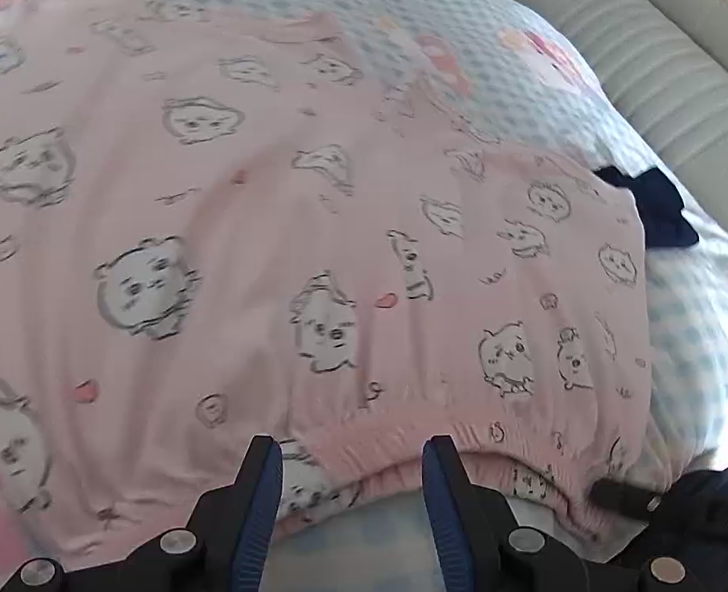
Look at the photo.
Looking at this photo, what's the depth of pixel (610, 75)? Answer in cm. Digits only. 85.7
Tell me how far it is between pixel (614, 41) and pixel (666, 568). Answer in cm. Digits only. 112.8
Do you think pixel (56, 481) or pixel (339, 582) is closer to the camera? pixel (56, 481)
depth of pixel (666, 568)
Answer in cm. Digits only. 6.3
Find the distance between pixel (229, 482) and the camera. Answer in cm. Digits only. 14.2
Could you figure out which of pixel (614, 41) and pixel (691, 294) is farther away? pixel (614, 41)
